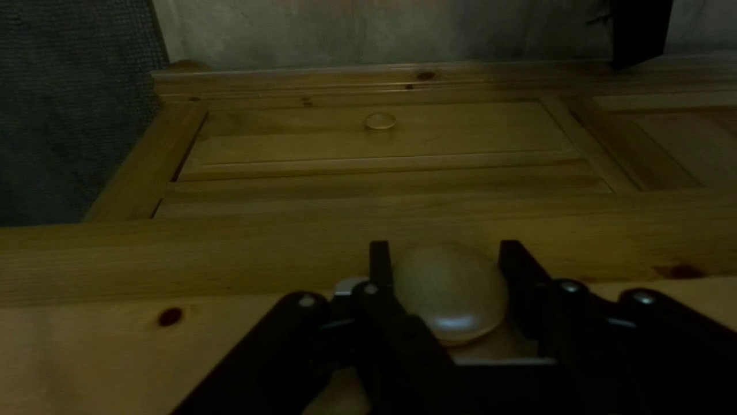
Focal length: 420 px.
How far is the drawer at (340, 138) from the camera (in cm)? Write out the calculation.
Physical span: about 51.2 cm
Edge pixels: (193, 145), (560, 129)
Apparent span = sqrt((560 - 193)^2 + (145 - 129)^2) = 367 px
Distance from the camera = focal length * physical span / apparent span = 420 * 51.2 / 367 = 58.6 cm
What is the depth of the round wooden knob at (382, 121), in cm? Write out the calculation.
Physical span: about 4.5 cm
Edge pixels: (364, 121), (395, 121)
Apparent span = 395 - 364 = 31 px
Distance from the camera = focal length * physical span / apparent span = 420 * 4.5 / 31 = 61.0 cm
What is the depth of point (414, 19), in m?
0.729
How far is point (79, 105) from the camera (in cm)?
76.5
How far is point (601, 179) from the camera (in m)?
0.512
